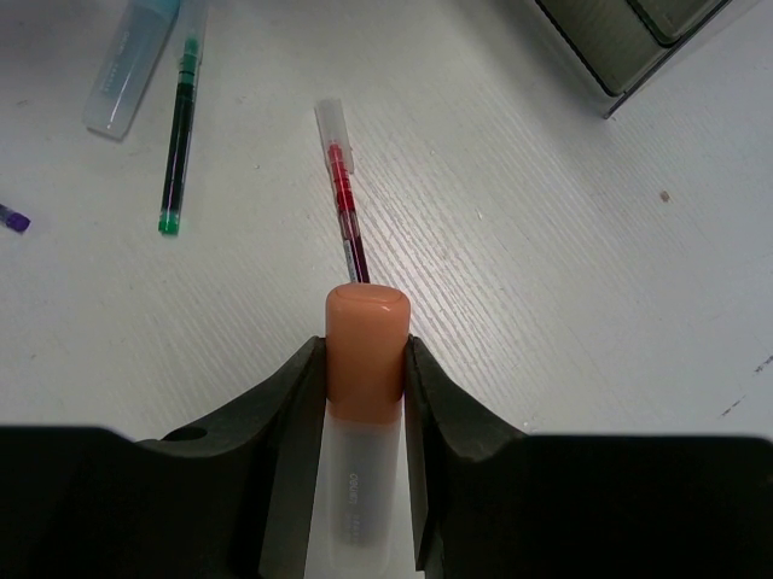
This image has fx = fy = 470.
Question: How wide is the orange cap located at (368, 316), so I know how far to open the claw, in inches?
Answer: The orange cap located at (368, 316): about 0.9 inches.

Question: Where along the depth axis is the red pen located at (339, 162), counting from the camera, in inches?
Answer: About 10.4 inches from the camera.

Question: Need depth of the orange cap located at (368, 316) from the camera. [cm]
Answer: Depth: 12.7 centimetres.

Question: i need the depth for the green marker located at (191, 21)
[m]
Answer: 0.275 metres or so.

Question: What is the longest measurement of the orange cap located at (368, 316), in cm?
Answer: Around 4.1 centimetres long.

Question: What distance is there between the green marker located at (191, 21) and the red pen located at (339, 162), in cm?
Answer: 12.5 centimetres

